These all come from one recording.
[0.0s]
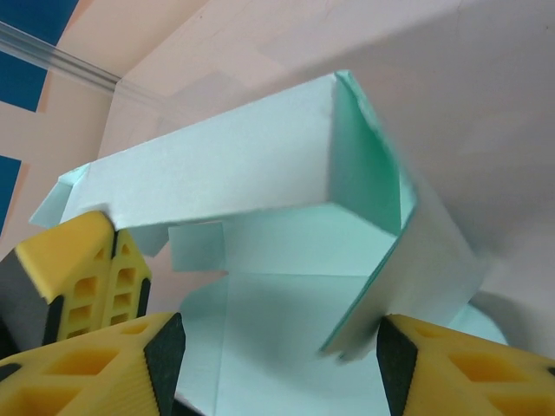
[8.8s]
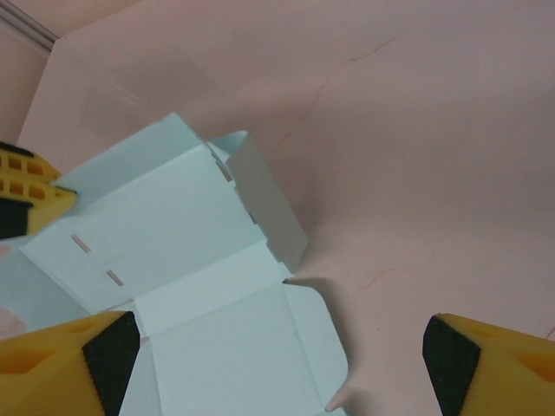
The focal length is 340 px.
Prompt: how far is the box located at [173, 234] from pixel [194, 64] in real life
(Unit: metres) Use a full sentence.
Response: The Euclidean distance from pixel [194, 64] to the box located at [173, 234] measures 0.272 m.

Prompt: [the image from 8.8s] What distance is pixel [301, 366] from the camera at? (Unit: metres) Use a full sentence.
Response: From the lens, pixel [301, 366] is about 0.267 m away.

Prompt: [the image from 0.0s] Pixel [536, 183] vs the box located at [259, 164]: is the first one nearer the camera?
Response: no

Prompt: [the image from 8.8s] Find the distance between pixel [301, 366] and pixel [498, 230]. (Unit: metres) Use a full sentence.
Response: As the crow flies, pixel [301, 366] to pixel [498, 230] is 0.176 m.

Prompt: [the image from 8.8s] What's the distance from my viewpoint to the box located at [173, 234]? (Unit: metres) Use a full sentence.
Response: The camera's distance to the box located at [173, 234] comes out to 0.294 m.

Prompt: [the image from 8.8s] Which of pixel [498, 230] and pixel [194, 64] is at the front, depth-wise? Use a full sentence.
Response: Between pixel [194, 64] and pixel [498, 230], the nearer to the camera turns out to be pixel [498, 230].

